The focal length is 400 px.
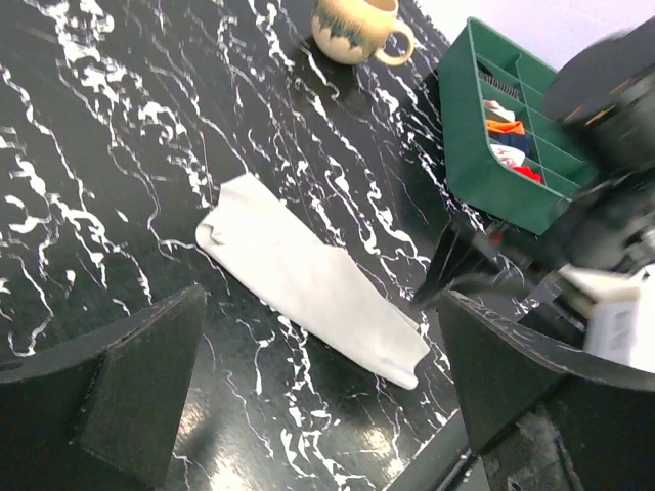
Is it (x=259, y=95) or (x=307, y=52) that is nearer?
(x=259, y=95)

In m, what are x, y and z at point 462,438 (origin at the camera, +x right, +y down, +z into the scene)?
(0.124, 0.177, 0.370)

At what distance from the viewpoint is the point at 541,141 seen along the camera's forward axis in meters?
0.558

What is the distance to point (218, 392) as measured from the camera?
0.289 m

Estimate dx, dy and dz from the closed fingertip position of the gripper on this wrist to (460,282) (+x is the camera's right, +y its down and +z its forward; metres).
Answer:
(0.090, 0.003, 0.118)

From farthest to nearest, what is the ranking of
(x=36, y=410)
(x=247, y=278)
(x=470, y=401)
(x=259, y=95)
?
(x=259, y=95), (x=247, y=278), (x=470, y=401), (x=36, y=410)

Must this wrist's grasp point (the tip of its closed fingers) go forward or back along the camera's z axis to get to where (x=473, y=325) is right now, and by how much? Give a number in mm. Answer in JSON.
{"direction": "back", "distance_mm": 34}

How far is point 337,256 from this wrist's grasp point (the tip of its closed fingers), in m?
0.239

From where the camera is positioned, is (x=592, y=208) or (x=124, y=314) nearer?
(x=592, y=208)

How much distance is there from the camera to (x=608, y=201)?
0.238 m

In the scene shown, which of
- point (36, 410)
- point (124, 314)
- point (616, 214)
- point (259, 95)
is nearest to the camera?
point (36, 410)

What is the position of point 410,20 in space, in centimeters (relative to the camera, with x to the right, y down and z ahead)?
(14.3, -39.9, 69.1)

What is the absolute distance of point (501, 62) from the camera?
643mm

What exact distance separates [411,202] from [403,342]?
17.8cm

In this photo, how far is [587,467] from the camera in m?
0.067

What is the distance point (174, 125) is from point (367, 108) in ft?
0.833

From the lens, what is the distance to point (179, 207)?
0.339m

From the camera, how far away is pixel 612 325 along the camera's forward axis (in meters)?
0.194

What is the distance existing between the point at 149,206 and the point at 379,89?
0.364m

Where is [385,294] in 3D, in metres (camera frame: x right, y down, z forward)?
(0.056, 0.045, 0.400)

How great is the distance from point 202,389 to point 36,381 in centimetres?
24.1

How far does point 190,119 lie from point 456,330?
34.5 centimetres

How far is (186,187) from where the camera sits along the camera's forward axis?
1.148ft

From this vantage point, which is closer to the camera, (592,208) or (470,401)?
(470,401)

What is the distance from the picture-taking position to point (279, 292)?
34.5cm

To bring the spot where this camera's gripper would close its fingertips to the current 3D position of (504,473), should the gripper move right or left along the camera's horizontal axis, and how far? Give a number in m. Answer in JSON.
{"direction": "right", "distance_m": 0.044}

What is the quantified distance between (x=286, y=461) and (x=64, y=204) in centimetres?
25.3
